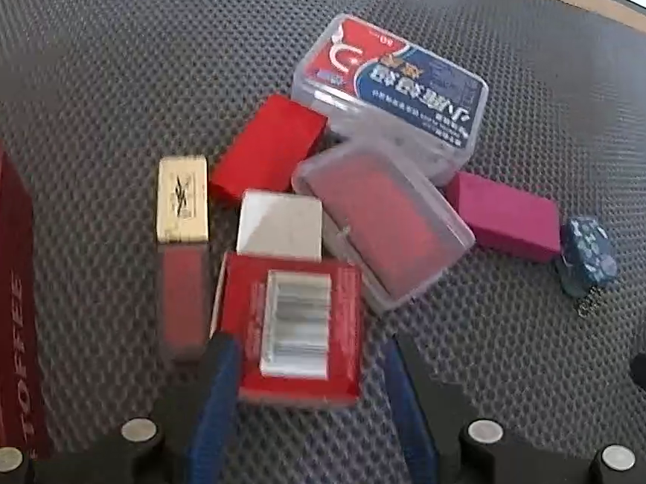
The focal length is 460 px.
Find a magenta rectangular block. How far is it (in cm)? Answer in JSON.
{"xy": [506, 215], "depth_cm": 20.6}
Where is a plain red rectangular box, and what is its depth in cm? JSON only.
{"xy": [268, 148], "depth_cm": 19.5}
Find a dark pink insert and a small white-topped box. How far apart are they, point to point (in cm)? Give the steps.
Dark pink insert: pixel (387, 222), depth ≈ 18.5 cm
Small white-topped box: pixel (280, 224), depth ≈ 16.5 cm
Offset in the image plane ≈ 4.2 cm
Depth offset = 18.5 - 16.5 = 2.0 cm
Total distance = sqrt(offset in the image plane^2 + depth offset^2) = sqrt(4.2^2 + 2.0^2) = 4.7 cm
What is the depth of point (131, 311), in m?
0.17
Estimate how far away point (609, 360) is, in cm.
19.8
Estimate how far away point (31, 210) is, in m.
0.18
